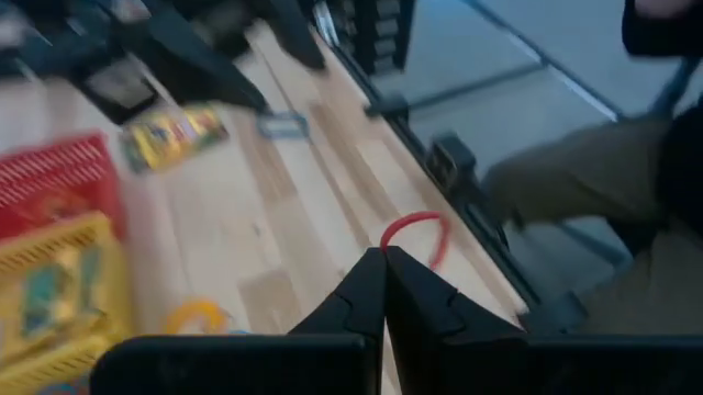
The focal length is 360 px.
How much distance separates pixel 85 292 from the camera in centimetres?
26.2

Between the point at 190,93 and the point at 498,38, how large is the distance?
7.422 feet

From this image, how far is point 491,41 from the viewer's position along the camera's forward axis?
2062 millimetres

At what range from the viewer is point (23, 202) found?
14.84 inches

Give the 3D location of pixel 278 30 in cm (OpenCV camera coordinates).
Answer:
(-4.6, -10.3, 21.4)

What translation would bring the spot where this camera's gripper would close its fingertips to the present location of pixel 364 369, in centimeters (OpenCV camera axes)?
(-0.9, -0.2, -7.4)

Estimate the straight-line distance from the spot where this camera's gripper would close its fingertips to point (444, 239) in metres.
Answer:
0.264

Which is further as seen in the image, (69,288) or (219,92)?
(69,288)

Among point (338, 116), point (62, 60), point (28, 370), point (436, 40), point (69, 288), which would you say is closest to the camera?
point (62, 60)

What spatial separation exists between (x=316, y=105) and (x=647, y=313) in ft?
1.581

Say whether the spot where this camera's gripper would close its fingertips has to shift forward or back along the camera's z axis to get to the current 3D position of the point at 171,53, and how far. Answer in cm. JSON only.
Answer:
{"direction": "forward", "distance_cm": 7.6}

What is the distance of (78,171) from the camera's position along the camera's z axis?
1.259ft

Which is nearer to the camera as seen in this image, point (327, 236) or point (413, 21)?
point (327, 236)

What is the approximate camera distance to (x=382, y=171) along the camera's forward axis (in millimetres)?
411

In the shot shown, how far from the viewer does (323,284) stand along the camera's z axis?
0.333m

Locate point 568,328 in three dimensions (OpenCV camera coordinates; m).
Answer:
(0.184, 0.110, 0.302)

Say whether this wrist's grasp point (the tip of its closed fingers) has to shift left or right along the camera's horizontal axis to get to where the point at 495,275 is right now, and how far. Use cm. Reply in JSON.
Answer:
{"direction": "right", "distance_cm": 12.5}

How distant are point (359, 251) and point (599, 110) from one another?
6.140ft

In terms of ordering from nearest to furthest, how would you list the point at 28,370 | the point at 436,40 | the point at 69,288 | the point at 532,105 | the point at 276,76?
the point at 28,370 → the point at 69,288 → the point at 276,76 → the point at 532,105 → the point at 436,40

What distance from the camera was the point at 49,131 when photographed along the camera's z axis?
45.3 cm

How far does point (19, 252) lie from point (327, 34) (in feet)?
1.549

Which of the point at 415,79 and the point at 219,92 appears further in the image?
the point at 415,79

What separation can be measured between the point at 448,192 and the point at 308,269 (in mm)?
167

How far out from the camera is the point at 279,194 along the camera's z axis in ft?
1.289

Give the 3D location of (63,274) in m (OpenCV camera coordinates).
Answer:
(-0.238, 0.061, 0.287)

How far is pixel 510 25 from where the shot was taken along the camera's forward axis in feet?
7.067

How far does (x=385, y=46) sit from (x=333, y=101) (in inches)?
12.85
